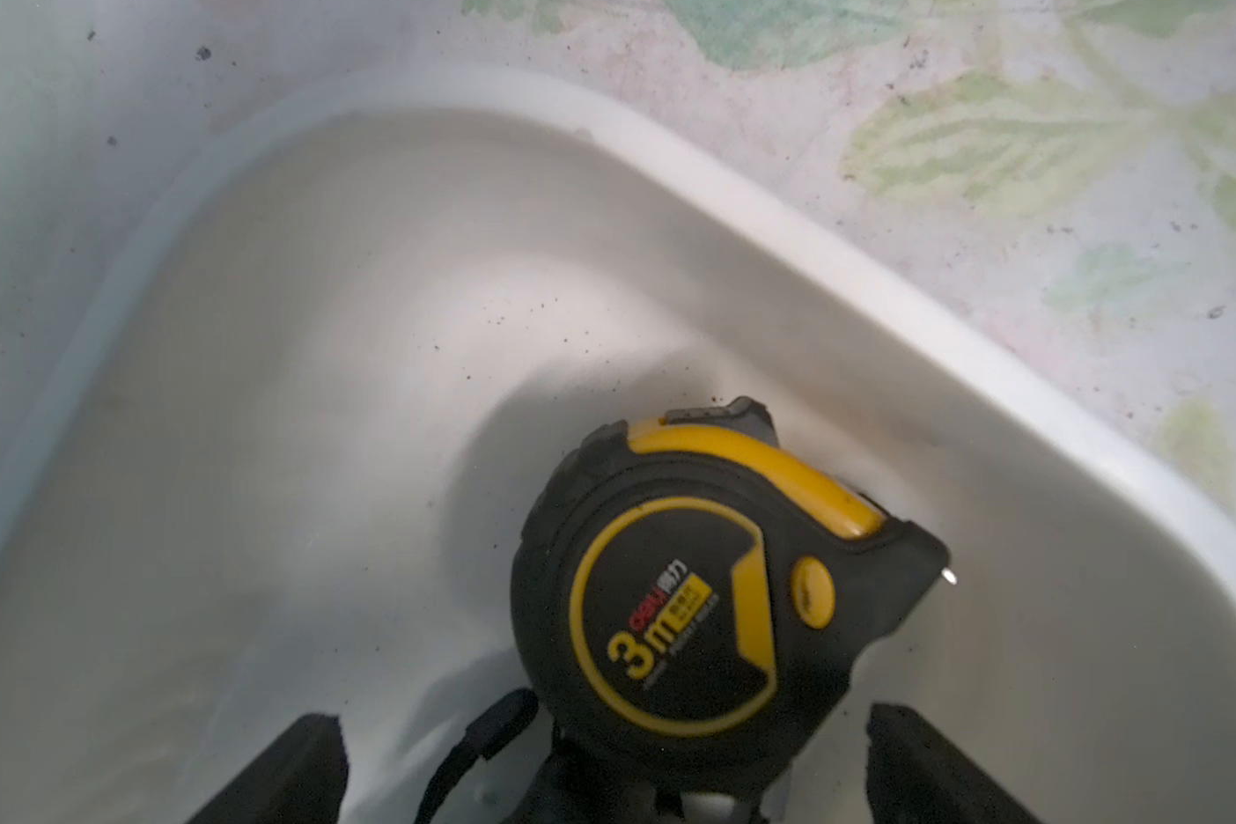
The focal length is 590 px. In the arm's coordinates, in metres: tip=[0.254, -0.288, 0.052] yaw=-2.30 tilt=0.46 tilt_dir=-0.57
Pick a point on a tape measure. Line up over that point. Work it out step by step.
Tape measure: at (712, 578)
Going straight down, the gripper lands at: (603, 711)
Error right in the picture ≈ 0.017 m
Error up in the picture ≈ 0.021 m
Picture right, in the arm's axes = (cos(yaw), sin(yaw)) = (cos(-2.30), sin(-2.30)) = (-0.666, -0.746)
Picture up, in the arm's axes = (-sin(yaw), cos(yaw)) = (0.746, -0.666)
Move = error right × picture right + error up × picture up = 0.017 × (-0.666, -0.746) + 0.021 × (0.746, -0.666) = (0.004, -0.027) m
New position = tip + move = (0.254, -0.288) + (0.004, -0.027) = (0.258, -0.315) m
Length of the move = √(0.004² + (-0.027)²) = 0.027 m
Lined up already (within 0.02 m)? 0.027 ≥ 0.02, so no
